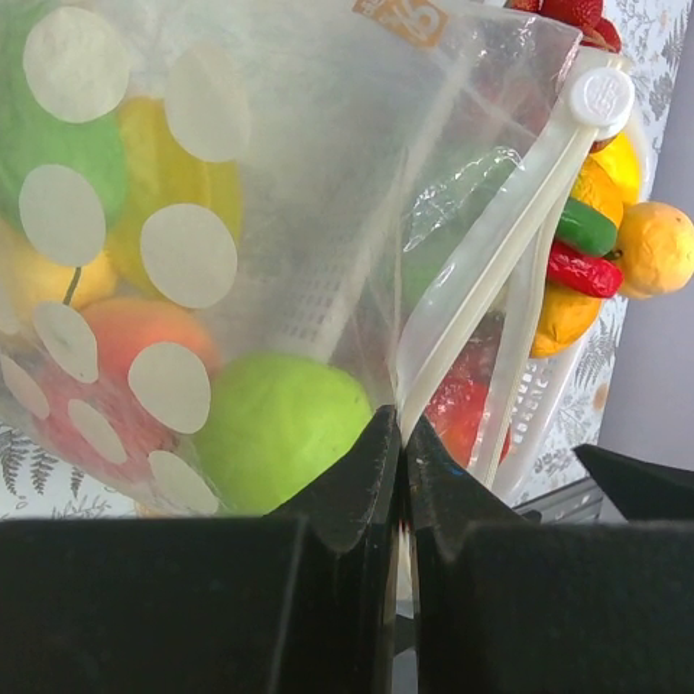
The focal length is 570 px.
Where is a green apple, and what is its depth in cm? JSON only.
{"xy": [289, 412], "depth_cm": 15.0}
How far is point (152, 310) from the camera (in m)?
0.159
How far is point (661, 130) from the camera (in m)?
0.743
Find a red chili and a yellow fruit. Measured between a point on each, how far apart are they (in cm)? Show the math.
Red chili: at (581, 273), depth ≈ 40.7 cm
Yellow fruit: at (658, 246), depth ≈ 41.9 cm
Gap across the image ≈ 6.5 cm
Depth gap = 41.9 - 40.7 = 1.2 cm
Straight-line distance = sqrt(gap across the image^2 + depth gap^2) = sqrt(6.5^2 + 1.2^2) = 6.6 cm
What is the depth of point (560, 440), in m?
0.741
